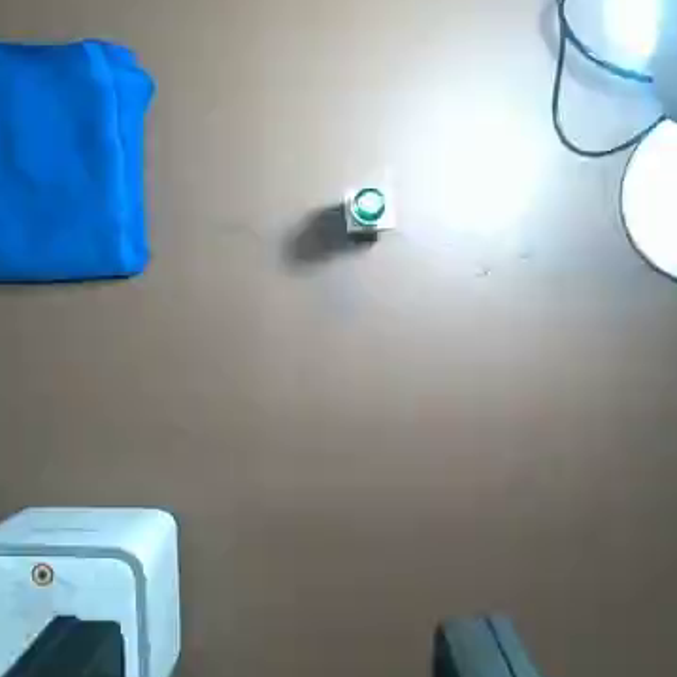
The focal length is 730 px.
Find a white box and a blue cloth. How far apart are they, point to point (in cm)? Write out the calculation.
White box: at (87, 562), depth ≈ 51.5 cm
Blue cloth: at (12, 146), depth ≈ 56.2 cm
Gap in the image plane ≈ 32.1 cm
Depth gap = 56.2 - 51.5 = 4.7 cm
Straight-line distance = sqrt(gap in the image plane^2 + depth gap^2) = sqrt(32.1^2 + 4.7^2) = 32.4 cm
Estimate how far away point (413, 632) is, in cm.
63.9
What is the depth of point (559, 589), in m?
0.63
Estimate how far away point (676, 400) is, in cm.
60.1
